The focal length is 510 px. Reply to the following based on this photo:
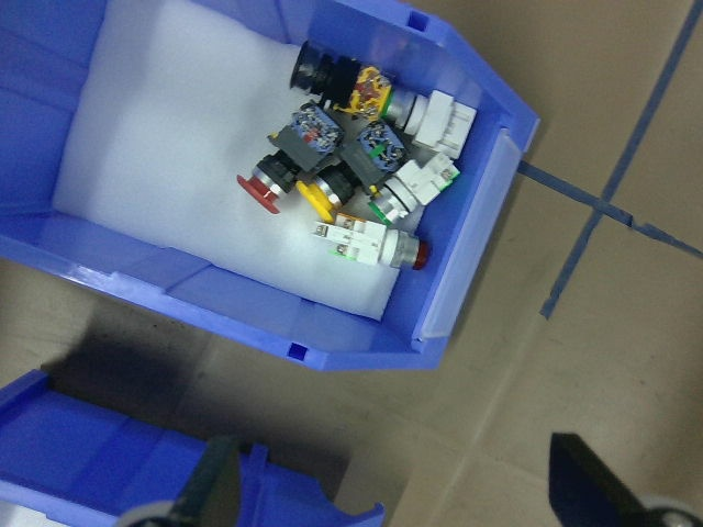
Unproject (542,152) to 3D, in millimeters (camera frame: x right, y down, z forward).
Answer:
(149, -89, 408)

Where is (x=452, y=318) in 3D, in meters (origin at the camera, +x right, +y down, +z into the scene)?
(0.070, 0.041, 0.369)

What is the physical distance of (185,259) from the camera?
1.233 ft

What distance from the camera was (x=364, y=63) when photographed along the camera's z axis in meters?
0.35

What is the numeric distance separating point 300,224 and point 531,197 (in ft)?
0.62

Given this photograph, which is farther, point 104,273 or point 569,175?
point 569,175

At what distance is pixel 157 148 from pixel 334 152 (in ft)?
0.46

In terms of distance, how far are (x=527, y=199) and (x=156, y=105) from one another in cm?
29.9

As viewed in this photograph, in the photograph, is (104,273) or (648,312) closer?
(104,273)

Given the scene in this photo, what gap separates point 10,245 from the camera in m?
0.28

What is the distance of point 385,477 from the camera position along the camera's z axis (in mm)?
439

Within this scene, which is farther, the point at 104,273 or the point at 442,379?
the point at 442,379

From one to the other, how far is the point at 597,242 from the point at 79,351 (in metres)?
0.43

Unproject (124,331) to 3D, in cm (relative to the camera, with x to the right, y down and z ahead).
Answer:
(-18.6, 5.5, 40.8)

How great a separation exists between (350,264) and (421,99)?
0.446 feet

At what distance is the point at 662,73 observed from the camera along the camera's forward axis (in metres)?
0.40

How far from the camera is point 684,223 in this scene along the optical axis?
1.387 feet

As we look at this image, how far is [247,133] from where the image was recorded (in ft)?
1.27

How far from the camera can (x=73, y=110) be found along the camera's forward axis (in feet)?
1.22

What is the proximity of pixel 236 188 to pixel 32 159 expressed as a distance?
5.46 inches

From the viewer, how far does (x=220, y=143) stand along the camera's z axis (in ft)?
1.27
